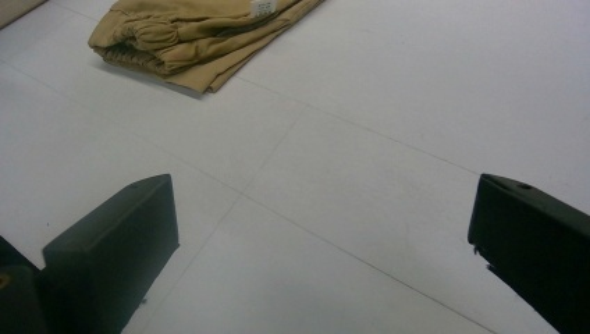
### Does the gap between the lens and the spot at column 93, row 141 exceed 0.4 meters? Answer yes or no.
No.

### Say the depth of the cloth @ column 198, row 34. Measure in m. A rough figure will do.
Roughly 0.26 meters.

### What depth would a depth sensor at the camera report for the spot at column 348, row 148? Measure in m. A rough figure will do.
Roughly 0.22 meters.

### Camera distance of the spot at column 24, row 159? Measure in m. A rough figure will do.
Roughly 0.24 meters.

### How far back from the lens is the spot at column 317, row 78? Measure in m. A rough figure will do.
Roughly 0.26 meters.

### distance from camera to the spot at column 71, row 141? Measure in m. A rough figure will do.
Roughly 0.25 meters.

